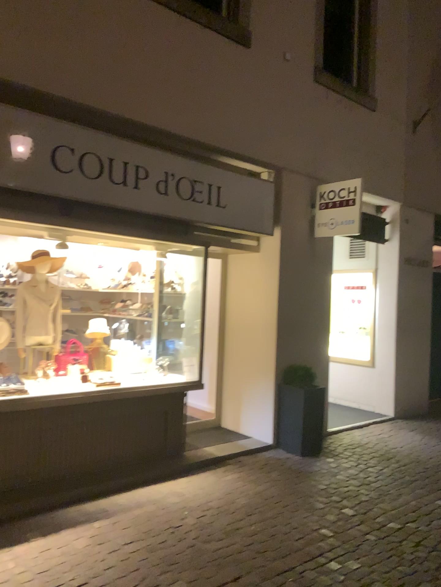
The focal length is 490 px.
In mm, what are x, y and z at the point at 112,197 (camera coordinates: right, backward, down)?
(-903, -4145, -759)

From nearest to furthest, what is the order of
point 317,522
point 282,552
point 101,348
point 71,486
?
1. point 282,552
2. point 317,522
3. point 71,486
4. point 101,348

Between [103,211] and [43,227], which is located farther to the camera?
[103,211]

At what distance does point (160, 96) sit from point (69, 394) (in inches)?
105

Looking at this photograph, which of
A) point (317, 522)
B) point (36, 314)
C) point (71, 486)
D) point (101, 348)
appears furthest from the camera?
point (101, 348)

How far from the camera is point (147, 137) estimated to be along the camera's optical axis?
14.3 ft

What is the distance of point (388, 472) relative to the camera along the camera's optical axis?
15.4 ft

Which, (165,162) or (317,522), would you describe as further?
(165,162)

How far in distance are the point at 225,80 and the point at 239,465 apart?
12.3 feet

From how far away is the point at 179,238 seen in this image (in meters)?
4.74

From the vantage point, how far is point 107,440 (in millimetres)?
4438

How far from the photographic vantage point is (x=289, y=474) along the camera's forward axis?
14.9 feet

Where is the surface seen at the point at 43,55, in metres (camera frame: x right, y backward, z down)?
(-1.31, -3.66, -1.73)

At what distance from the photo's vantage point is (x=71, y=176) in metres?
3.88

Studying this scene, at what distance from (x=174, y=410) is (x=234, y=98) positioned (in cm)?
313

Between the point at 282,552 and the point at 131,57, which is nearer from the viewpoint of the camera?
the point at 282,552

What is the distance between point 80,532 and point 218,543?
941mm

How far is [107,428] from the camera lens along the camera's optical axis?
4.42 meters

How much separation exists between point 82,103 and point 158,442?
3.15m

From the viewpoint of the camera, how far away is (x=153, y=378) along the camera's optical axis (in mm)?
4574

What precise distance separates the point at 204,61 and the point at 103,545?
4138 mm

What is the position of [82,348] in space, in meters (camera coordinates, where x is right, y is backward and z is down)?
(-1.34, -4.80, 0.60)

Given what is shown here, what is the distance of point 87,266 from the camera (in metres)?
4.92
